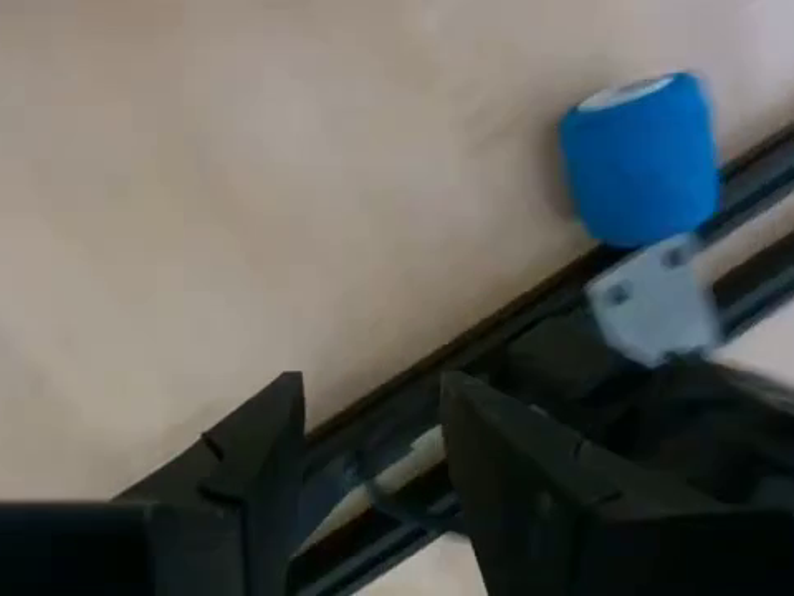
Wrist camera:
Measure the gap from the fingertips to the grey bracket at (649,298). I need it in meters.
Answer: 0.164
